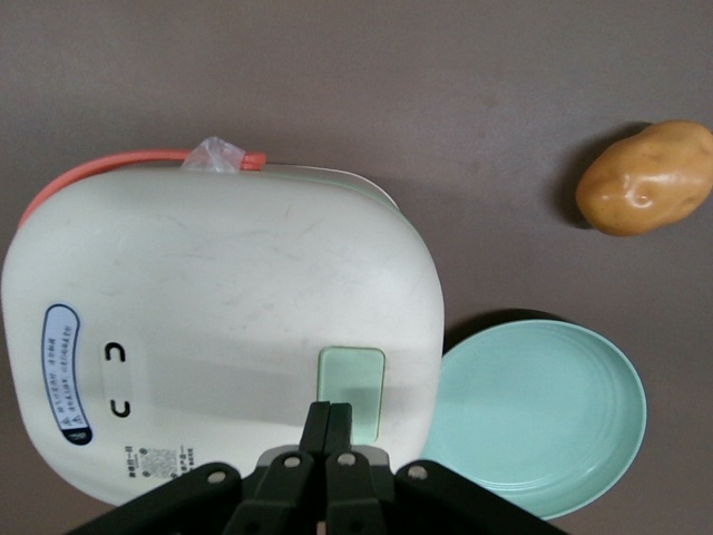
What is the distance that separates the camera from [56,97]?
0.32 m

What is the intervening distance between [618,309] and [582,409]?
0.09 m

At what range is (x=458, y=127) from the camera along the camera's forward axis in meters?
0.32

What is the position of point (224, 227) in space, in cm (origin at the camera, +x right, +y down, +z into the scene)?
(-5.0, -1.5, 15.8)

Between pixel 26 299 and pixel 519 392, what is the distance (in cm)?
35.0

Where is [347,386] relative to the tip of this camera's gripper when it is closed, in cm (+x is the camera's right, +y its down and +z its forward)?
(0.4, -0.7, 1.4)

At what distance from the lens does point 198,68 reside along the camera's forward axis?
0.31m

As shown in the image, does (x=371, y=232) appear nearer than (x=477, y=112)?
Yes

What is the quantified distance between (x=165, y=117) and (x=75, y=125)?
71mm

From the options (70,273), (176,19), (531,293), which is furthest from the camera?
(531,293)

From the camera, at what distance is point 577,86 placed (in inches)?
12.22

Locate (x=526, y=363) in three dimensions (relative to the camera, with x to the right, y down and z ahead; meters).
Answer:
(0.139, 0.081, 0.361)

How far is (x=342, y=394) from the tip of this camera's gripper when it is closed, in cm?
1.5

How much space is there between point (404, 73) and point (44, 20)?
26.4cm

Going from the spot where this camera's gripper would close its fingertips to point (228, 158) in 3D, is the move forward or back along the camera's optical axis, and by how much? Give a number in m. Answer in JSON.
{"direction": "forward", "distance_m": 0.020}

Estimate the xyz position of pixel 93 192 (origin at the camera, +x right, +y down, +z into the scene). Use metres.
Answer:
(-0.103, -0.029, 0.163)

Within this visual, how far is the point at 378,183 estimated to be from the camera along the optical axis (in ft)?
1.09

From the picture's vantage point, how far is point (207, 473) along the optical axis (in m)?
0.10

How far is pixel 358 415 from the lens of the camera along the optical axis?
172 millimetres

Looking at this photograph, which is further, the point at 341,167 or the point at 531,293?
the point at 531,293

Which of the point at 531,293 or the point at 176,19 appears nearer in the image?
the point at 176,19

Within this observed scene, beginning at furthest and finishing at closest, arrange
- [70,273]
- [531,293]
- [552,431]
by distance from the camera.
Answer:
[552,431] → [531,293] → [70,273]

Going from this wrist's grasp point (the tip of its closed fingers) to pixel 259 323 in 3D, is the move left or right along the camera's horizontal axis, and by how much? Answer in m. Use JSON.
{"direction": "left", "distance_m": 0.029}

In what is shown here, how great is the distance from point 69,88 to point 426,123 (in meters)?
0.27

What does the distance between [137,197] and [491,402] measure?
32.4 centimetres

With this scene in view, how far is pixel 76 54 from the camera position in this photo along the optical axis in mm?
314

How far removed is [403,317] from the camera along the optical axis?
0.543 ft
